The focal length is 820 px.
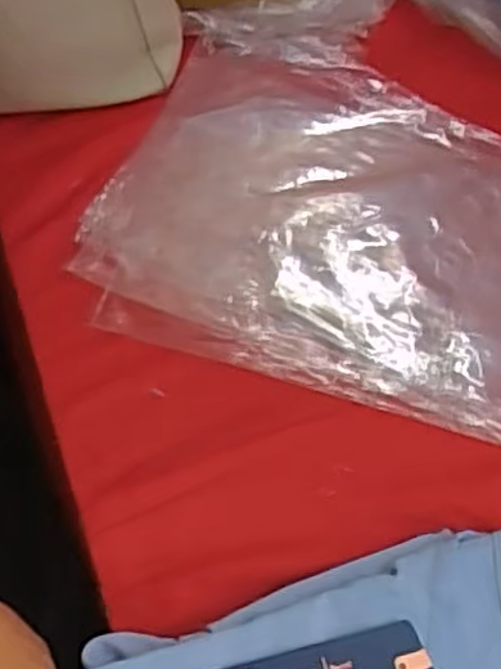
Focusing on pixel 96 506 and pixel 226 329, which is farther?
pixel 226 329

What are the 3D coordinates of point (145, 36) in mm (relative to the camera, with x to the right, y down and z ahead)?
(-80, -229, 635)

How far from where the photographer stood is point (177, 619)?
477 millimetres

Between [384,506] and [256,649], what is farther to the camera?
[384,506]

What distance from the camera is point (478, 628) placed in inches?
17.73

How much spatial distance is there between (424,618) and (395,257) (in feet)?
0.84

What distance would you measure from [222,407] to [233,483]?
0.172ft

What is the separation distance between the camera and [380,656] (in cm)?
44.2

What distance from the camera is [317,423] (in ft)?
1.75

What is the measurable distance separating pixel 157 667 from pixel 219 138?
1.301 ft

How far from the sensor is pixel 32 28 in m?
0.59

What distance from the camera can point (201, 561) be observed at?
0.50m

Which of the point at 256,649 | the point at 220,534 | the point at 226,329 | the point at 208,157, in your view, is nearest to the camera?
the point at 256,649

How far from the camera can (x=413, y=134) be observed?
0.66 m

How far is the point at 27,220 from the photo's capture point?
60.7cm

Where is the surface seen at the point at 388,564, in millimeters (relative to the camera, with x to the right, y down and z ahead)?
(80, 132, 470)

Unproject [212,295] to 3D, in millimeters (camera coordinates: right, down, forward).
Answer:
(-27, -28, 582)

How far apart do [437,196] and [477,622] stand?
31.8cm

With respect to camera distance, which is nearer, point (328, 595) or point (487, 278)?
point (328, 595)

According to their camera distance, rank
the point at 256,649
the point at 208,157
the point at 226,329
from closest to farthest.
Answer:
the point at 256,649, the point at 226,329, the point at 208,157

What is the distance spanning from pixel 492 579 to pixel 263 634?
0.440ft

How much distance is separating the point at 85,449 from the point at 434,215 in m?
0.31

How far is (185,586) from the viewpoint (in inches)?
19.22
